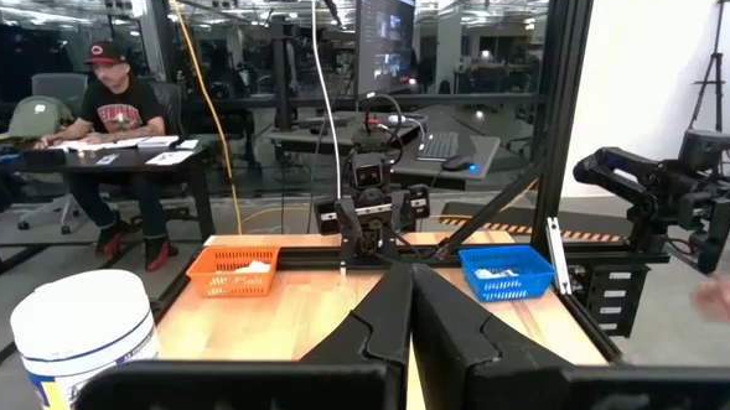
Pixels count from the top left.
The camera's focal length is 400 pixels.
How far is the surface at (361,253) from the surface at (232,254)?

The segment joining the surface at (361,253) and the surface at (232,254) has a length of 10.7 in.

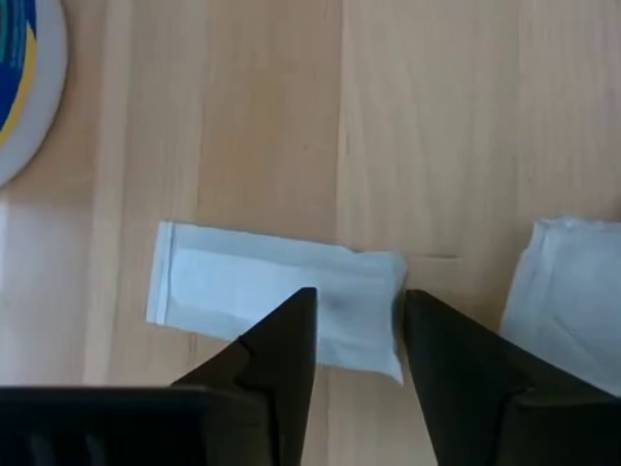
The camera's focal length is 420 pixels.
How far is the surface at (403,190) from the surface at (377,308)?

The segment joining the surface at (403,190) and the surface at (377,308) has a length of 1.2 in.

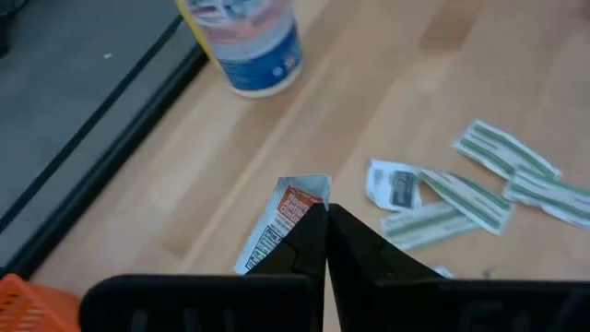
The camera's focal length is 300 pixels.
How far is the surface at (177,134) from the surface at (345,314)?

The segment joining the surface at (177,134) and the surface at (345,314) has a length of 13.6 in.

